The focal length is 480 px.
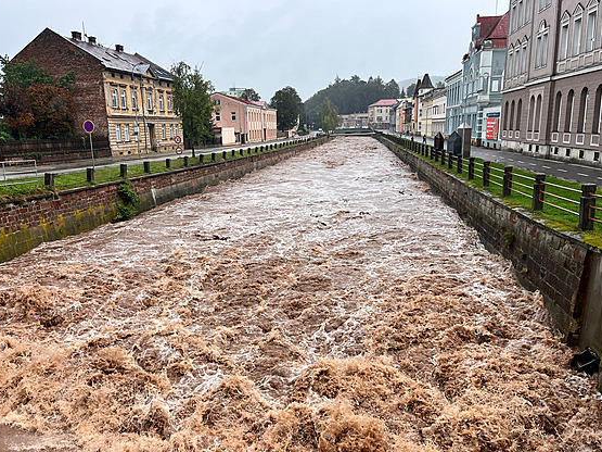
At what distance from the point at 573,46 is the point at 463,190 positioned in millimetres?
18194

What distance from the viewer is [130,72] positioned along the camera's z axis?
4243 cm

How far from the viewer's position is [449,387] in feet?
22.1

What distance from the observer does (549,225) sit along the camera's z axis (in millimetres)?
9081

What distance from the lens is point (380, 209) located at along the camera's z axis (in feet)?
64.7

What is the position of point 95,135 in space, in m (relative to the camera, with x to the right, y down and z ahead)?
(-17.02, -7.52, 39.20)

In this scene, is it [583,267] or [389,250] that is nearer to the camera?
[583,267]

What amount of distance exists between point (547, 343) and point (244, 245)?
8670mm

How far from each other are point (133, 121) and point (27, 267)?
34.2 meters

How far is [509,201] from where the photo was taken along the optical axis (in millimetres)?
12299

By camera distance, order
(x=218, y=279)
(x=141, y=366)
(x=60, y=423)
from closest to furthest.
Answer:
(x=60, y=423), (x=141, y=366), (x=218, y=279)

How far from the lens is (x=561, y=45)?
30713mm

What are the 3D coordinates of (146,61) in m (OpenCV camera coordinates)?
(-17.12, -18.26, 52.61)

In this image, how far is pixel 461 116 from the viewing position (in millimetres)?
62659

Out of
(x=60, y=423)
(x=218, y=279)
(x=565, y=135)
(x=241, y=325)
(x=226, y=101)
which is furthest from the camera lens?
(x=226, y=101)

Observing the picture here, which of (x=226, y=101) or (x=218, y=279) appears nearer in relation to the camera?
(x=218, y=279)

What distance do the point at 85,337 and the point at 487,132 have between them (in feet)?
157

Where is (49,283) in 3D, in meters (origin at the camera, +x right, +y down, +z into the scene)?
(-5.77, 1.30, 10.80)

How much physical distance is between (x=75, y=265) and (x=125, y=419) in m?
7.10

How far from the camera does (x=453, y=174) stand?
66.5 ft

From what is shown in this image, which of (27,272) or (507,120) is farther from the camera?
(507,120)

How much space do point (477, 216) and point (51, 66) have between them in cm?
3873

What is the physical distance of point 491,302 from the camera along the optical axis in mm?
9522
